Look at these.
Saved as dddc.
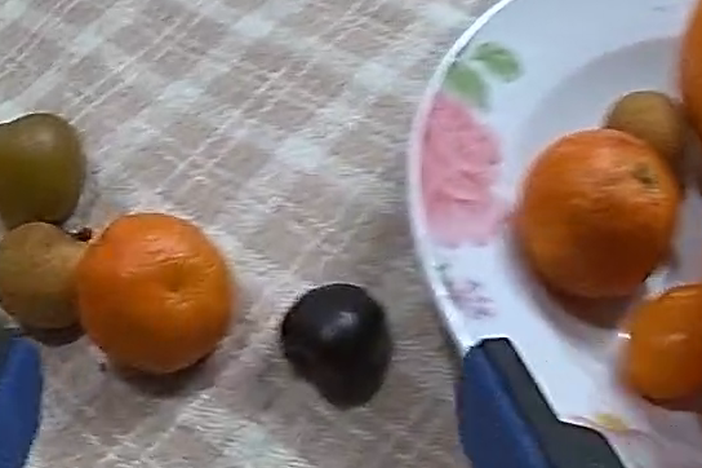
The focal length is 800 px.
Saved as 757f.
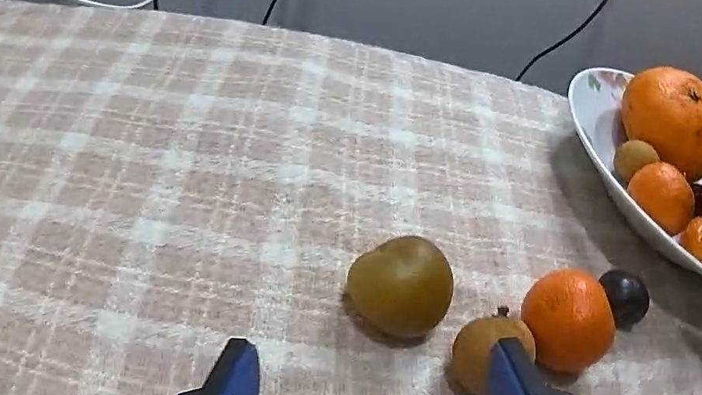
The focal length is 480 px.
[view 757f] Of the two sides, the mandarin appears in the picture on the right.
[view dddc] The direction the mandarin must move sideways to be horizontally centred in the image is right.
